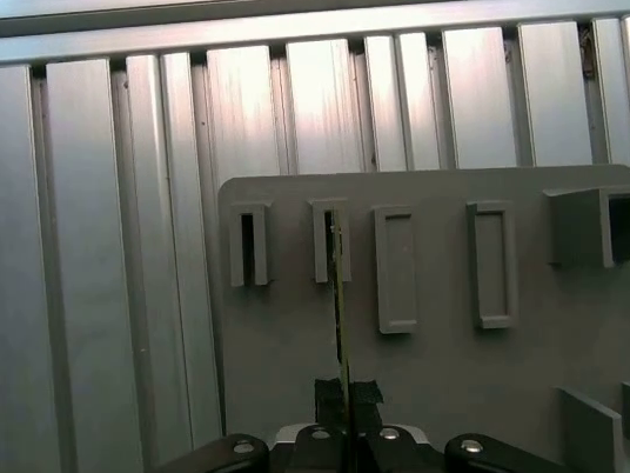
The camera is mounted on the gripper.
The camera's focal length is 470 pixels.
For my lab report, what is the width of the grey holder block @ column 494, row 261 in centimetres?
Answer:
2.0 cm
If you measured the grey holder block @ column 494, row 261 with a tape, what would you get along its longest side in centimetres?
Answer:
5.8 cm
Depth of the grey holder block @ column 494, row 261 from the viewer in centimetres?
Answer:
21.6 cm
